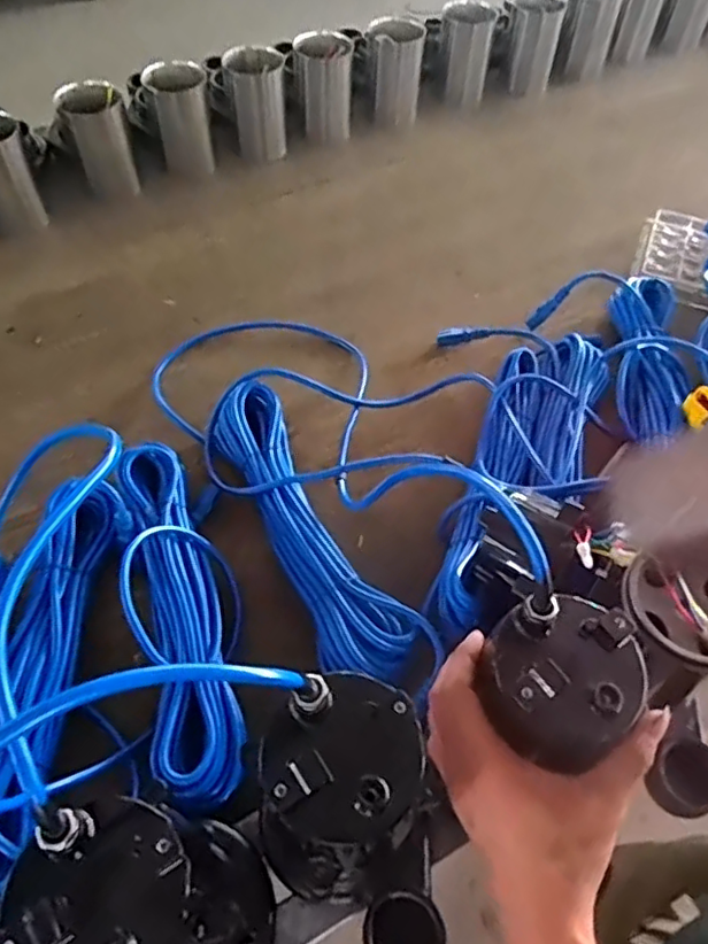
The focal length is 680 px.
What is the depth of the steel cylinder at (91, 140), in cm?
98.5
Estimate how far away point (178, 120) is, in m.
0.99
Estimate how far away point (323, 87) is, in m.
1.06
